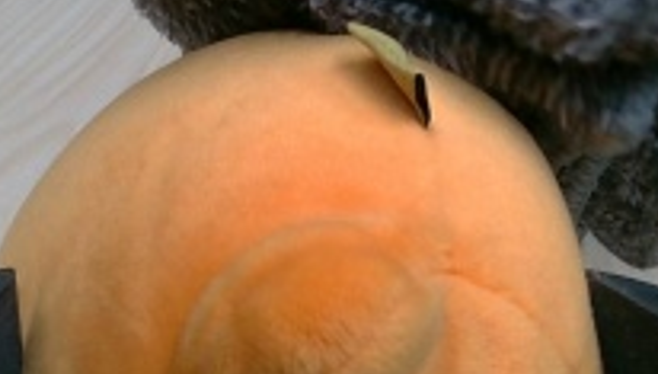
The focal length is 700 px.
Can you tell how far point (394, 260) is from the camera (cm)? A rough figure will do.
Roughly 7 centimeters.
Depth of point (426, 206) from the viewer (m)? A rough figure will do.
About 0.08 meters from the camera.
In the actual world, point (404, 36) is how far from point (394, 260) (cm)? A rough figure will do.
~5 centimeters
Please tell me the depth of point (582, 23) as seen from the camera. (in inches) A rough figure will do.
Maybe 4 inches.
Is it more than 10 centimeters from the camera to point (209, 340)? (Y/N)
N.
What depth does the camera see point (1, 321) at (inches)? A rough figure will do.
Looks like 3 inches.
